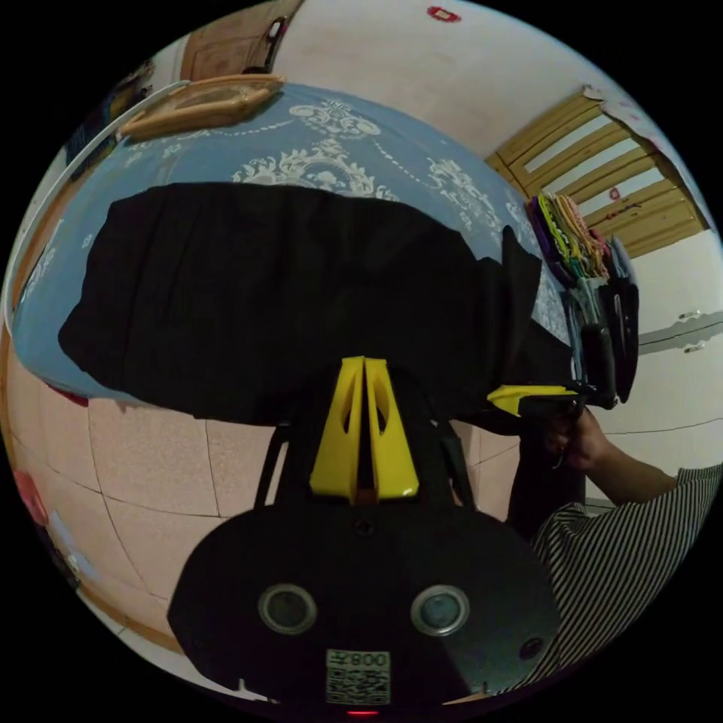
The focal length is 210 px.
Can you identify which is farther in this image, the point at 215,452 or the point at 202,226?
the point at 215,452

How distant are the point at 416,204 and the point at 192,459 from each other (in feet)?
4.41

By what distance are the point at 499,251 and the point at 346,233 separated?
598 mm

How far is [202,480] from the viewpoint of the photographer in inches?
30.64

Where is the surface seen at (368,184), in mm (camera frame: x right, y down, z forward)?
(10, -440, 394)

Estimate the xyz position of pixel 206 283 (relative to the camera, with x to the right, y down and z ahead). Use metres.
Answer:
(-0.211, -0.114, 0.224)

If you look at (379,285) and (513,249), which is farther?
(513,249)

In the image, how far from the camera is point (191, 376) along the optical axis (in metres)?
0.22

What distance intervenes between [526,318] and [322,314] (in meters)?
0.59

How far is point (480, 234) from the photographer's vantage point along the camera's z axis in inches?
21.30

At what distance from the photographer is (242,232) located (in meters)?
0.24

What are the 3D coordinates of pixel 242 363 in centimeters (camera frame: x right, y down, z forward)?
(-15.8, -0.7, 25.1)

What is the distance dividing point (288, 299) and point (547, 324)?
2.988 feet

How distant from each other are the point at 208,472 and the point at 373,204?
1.22m

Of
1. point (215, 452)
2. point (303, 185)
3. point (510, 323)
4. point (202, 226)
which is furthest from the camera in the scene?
point (215, 452)

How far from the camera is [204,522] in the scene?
2.403 feet

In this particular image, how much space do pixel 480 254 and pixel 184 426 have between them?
1375 mm

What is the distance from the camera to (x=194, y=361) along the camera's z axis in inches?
8.85

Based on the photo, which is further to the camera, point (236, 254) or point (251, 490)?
point (251, 490)

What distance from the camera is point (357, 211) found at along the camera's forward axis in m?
0.30

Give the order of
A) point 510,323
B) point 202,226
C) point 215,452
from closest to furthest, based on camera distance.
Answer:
point 202,226 < point 510,323 < point 215,452

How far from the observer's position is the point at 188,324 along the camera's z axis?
218mm

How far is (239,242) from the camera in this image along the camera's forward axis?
0.784 ft
